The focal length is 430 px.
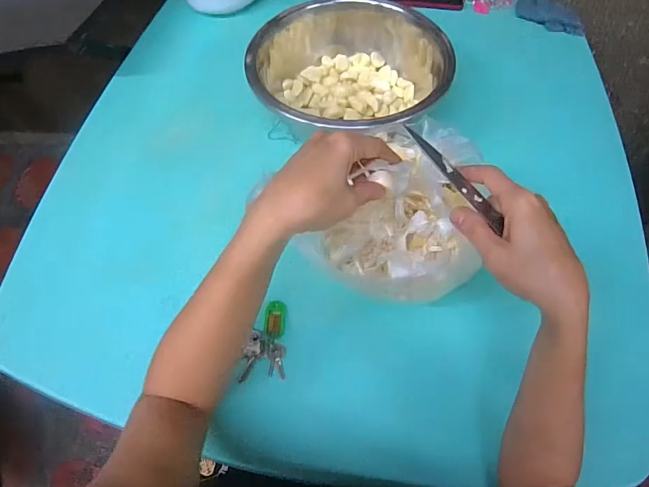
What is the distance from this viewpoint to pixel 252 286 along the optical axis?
0.317 metres

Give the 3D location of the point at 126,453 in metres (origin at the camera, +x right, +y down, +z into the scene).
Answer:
(-0.126, 0.140, 0.234)

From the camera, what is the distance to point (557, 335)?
0.265 metres

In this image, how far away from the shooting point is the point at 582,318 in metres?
0.262

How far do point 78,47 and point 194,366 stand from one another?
0.564 meters

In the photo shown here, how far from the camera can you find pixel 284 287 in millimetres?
485

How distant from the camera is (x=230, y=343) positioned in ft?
1.075

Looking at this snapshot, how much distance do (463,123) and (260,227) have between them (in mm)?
417

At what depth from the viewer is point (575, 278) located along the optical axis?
0.259 m

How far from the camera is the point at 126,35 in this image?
68.2cm

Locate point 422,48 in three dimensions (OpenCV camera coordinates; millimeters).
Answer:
(132, -256, 517)

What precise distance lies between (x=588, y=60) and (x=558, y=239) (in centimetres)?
59.5

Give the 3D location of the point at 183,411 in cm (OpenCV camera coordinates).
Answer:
(-11.4, 14.0, 32.0)

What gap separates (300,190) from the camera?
304mm

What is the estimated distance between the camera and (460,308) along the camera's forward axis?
44.0 centimetres

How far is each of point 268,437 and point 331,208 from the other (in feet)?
0.843
